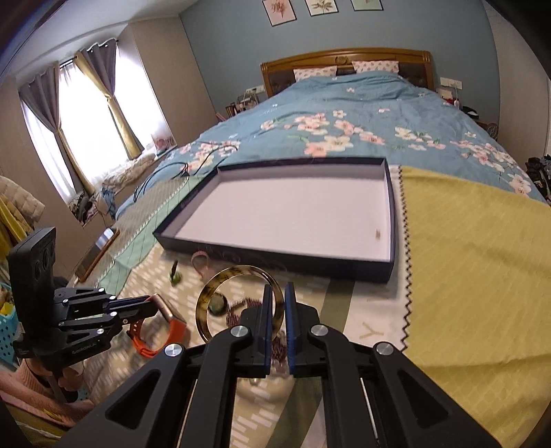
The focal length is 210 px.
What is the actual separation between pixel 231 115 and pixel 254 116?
1.396m

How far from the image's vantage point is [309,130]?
61.2 cm

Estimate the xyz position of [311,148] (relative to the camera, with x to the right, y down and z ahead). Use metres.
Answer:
(0.093, -0.244, 0.528)

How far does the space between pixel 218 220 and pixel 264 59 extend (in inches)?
98.94

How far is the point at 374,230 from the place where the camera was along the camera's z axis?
0.211 meters

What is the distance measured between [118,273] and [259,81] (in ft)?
8.592

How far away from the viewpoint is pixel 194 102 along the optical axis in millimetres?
2229

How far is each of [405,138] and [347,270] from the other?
67.9 centimetres

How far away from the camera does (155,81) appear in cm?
164.4

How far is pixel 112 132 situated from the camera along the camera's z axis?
170.5 cm

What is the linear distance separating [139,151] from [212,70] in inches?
56.77

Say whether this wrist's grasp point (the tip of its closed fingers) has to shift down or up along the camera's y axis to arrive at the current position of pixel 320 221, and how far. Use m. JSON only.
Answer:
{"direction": "up", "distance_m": 0.056}

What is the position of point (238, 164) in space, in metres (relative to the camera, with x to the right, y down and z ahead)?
(-0.069, -0.134, 0.362)

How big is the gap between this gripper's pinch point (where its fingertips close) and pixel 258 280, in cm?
8.0

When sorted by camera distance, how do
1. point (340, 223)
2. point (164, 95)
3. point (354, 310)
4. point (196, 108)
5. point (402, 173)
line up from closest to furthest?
point (354, 310), point (340, 223), point (402, 173), point (164, 95), point (196, 108)

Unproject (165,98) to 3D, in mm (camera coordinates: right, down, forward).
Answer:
(-1320, -1674, 1852)

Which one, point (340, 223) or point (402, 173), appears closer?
point (340, 223)

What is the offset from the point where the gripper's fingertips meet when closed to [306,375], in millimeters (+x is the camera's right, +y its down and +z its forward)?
(9, 12, -66)

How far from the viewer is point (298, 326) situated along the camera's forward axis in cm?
7.6

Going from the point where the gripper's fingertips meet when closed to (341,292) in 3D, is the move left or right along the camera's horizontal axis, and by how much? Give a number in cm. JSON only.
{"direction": "right", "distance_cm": 5.5}

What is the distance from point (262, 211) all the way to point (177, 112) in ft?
8.635

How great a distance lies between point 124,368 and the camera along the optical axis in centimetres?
15.5

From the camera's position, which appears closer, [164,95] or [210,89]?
[164,95]

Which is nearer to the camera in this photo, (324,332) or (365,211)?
(324,332)

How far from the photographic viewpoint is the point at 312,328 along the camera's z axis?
0.246 feet

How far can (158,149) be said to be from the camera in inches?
86.39

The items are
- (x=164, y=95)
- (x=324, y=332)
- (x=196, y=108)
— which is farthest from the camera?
(x=196, y=108)
